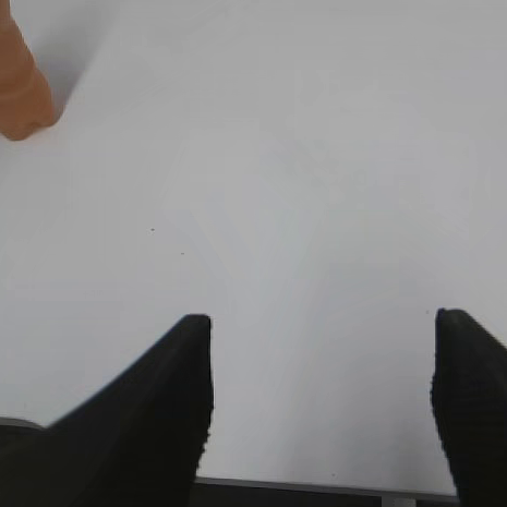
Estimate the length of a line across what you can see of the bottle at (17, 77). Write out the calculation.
Real span ≈ 8.9 cm
Endpoints: (17, 27), (17, 139)
Span in pixels = 139 - 27 = 112 px
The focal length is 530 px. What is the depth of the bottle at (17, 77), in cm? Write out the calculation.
Depth = focal length · real span / span in pixels = 530 · 8.9 / 112 = 42.1 cm
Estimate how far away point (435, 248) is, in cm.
40.3
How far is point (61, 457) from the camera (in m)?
0.068
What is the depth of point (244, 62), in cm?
52.8
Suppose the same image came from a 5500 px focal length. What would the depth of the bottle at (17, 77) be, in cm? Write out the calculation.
Depth = focal length · real span / span in pixels = 5500 · 8.9 / 112 = 437.1 cm
